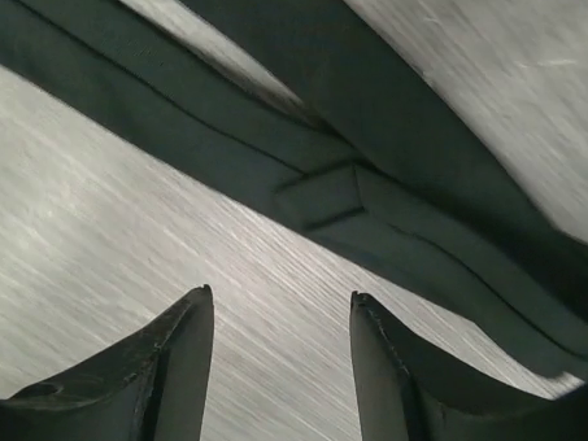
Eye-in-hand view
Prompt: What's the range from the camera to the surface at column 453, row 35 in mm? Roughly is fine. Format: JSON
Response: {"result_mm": 156}

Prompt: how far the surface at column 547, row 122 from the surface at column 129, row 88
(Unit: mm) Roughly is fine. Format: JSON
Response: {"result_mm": 142}

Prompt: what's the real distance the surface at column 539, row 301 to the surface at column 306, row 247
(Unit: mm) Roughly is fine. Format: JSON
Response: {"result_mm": 95}

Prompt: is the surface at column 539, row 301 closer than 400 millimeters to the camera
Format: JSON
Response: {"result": true}

